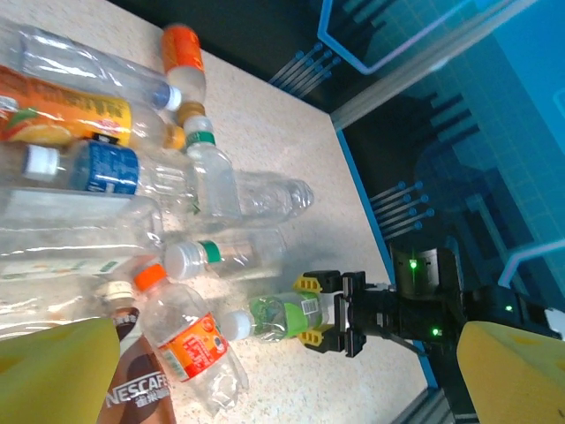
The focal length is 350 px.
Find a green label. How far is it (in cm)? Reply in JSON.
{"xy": [200, 136], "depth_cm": 45.6}
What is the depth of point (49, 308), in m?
0.29
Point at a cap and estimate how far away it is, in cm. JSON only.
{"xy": [152, 274], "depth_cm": 34.1}
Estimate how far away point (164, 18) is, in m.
0.56
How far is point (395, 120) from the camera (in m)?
0.90
